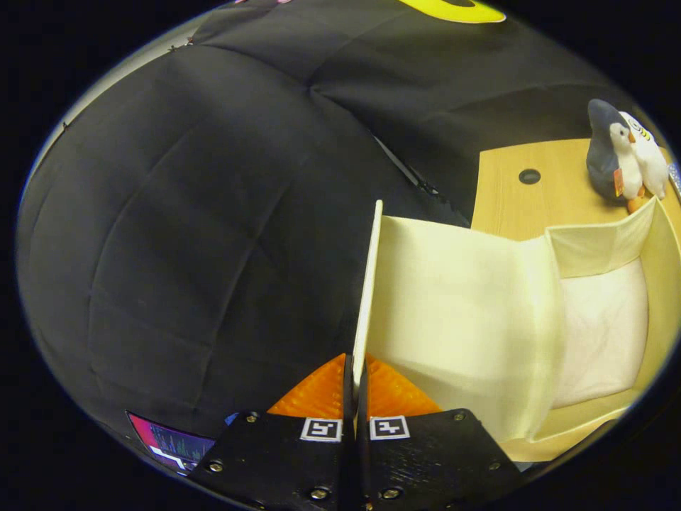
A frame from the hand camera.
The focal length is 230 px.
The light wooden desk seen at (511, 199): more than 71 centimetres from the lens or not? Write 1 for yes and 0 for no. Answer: 0
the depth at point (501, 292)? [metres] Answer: approx. 0.192 metres
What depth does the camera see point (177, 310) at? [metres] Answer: approx. 0.465 metres
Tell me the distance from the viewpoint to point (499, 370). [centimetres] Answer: approx. 15.1 centimetres
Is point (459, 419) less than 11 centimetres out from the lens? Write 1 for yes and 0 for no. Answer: 1
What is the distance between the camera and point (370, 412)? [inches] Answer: approx. 3.0 inches
